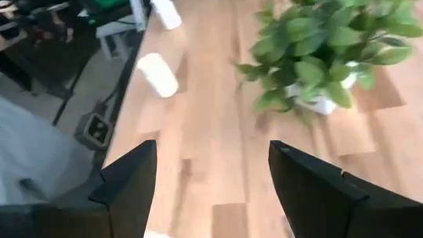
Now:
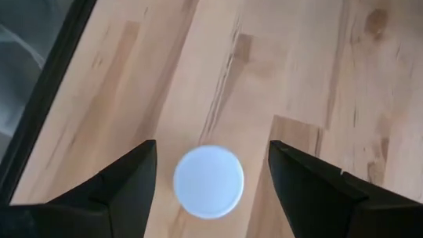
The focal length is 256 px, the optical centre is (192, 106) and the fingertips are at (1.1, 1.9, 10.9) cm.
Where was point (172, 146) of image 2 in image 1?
out of view
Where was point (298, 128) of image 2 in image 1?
[228, 209]
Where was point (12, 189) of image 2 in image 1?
out of view
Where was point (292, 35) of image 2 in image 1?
[213, 150]
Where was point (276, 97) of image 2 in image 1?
[211, 192]
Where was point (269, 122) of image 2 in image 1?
[210, 211]
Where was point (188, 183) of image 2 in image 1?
out of view
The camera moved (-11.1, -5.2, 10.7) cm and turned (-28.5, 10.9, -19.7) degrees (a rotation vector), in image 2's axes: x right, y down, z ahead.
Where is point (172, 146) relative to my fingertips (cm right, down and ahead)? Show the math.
In image 1: out of view, so can't triangulate
Depth by eye: about 19.2 cm
Right of the camera = (x - centre x) * depth / focal length = (172 - 192) * 19.2 / 256 = -1.5 cm
Down from the camera = (y - centre y) * depth / focal length = (146 - 106) * 19.2 / 256 = 3.0 cm
From the fingertips = (right, down, depth) - fingertips = (-1.5, 3.0, 19.2) - (1.1, 1.9, 10.9) = (-2.6, 1.1, 8.3) cm
Between the fingers? no
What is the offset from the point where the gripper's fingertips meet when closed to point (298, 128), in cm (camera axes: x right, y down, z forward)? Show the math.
In image 1: (228, 209)
Lens distortion: small
With the camera's turn undone = (228, 209) rotated by (28.5, -10.9, 19.7) degrees = (165, 76)
Shift in x = 165 - 298 = -133 px
Pixels from centre = 165 - 192 = -27 px
Depth = (focal length * move right - pixels from centre * move ahead) / shift = (256 * (-11.1) - (-27) * 10.7) / (-133) = (-2841.6 - (-288.9)) / (-133) = -2552.7 / (-133) = 19.2 cm
Right of the camera = (x - centre x) * depth / focal length = (298 - 192) * 19.2 / 256 = 7.9 cm
Down from the camera = (y - centre y) * depth / focal length = (128 - 106) * 19.2 / 256 = 1.6 cm
From the fingertips = (right, down, depth) - fingertips = (7.9, 1.6, 19.2) - (1.1, 1.9, 10.9) = (6.8, -0.3, 8.3) cm
Between the fingers? no
